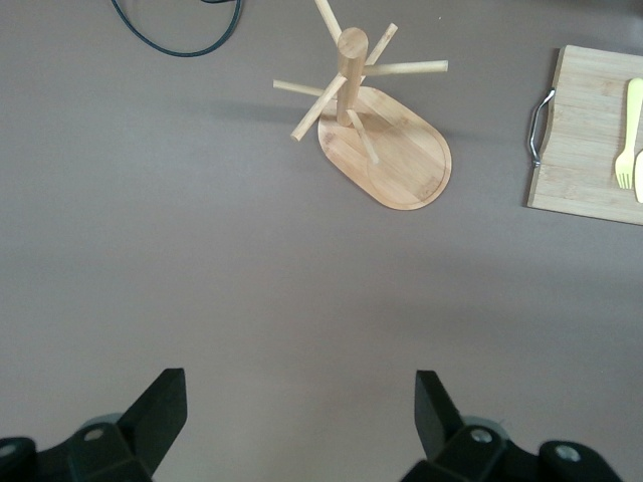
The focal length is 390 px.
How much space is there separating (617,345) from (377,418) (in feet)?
1.335

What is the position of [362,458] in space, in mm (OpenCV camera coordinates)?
(63, 360, 653)

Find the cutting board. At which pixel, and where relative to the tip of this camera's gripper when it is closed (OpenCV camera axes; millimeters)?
[593, 141], offset (412, -218, 413)

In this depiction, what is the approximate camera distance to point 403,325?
2.062 feet

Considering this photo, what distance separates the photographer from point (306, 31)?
58.4 centimetres

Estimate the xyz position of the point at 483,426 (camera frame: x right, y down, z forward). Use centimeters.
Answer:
(4.5, 5.1, 10.9)

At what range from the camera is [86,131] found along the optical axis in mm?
606

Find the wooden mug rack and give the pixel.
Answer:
(377, 136)

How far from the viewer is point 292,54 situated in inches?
23.16

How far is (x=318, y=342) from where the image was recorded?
634mm

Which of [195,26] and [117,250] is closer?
[195,26]

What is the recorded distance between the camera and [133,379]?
64.7cm

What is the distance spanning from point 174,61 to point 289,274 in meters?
0.373

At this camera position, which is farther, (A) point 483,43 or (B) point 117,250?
(B) point 117,250

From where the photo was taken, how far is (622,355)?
62.7cm

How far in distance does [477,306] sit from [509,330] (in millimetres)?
67

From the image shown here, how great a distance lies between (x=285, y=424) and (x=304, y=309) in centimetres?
20.0

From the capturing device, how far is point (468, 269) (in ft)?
2.024
